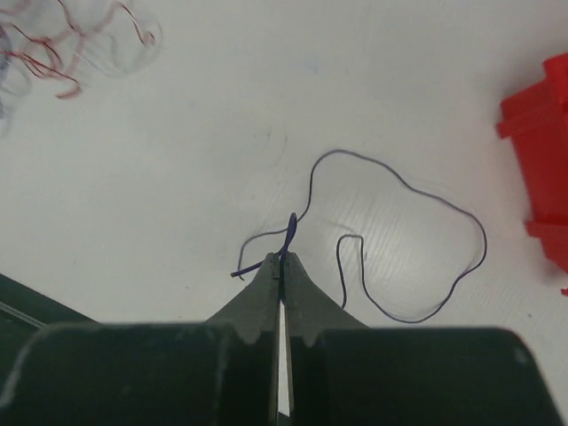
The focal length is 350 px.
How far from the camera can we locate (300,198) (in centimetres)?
31.4

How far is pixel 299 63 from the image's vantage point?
1.019ft

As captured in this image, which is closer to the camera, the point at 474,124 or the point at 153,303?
the point at 474,124

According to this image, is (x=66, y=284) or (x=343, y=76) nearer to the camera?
(x=343, y=76)

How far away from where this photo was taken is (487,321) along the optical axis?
30.6 cm

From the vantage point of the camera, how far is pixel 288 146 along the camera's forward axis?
31.4cm

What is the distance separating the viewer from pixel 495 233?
304 mm

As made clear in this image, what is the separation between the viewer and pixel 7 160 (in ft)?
1.087

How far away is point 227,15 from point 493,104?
0.250 m

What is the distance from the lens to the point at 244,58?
31.4 cm

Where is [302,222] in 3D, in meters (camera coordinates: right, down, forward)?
(0.015, 0.004, 0.315)

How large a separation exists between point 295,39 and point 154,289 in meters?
0.265

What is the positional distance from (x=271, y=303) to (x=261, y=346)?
0.050 meters

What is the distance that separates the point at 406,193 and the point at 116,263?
277 mm

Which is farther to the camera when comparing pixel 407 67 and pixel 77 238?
pixel 77 238

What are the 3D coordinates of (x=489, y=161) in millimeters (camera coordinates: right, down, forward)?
(180, -50, 303)

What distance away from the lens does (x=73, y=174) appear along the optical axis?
0.328m
